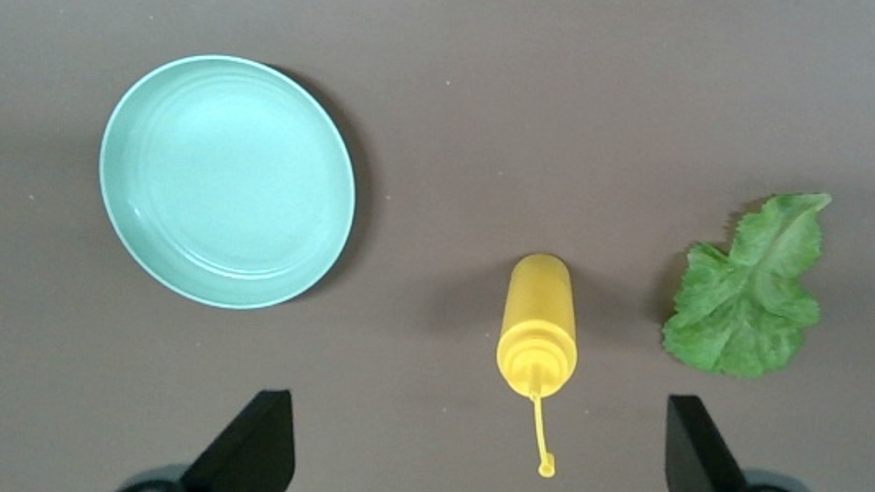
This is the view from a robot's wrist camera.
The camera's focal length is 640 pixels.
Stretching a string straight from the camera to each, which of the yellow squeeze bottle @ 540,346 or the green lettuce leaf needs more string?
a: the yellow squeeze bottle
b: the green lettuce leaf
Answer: b
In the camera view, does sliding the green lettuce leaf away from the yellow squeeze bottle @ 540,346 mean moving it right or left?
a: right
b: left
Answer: a
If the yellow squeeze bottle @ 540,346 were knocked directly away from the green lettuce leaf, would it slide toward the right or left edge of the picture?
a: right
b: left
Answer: b
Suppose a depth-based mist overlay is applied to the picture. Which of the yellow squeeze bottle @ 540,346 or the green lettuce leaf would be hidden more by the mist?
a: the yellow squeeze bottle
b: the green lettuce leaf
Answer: b
